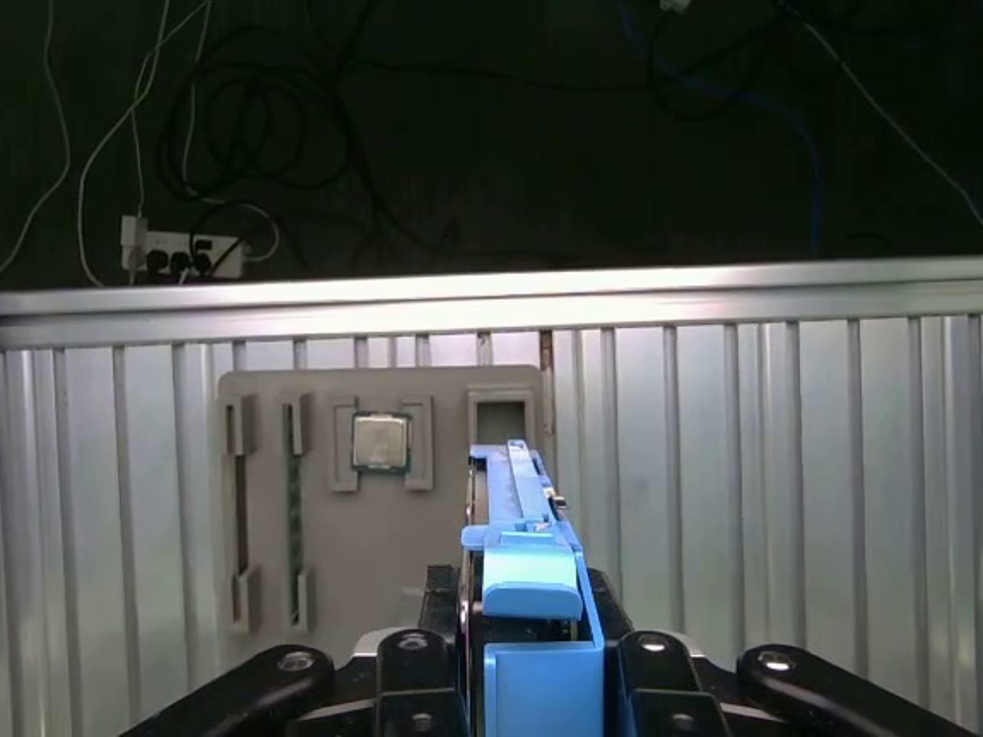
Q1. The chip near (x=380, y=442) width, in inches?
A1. 1.4 inches.

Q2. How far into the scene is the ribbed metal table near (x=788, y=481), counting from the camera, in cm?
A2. 43.9 centimeters.

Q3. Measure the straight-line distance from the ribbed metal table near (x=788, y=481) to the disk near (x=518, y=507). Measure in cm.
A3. 34.0 centimeters.

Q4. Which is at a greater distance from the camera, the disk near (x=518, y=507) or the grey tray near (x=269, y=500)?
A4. The grey tray.

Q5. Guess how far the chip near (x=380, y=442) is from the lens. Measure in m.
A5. 0.418 meters.

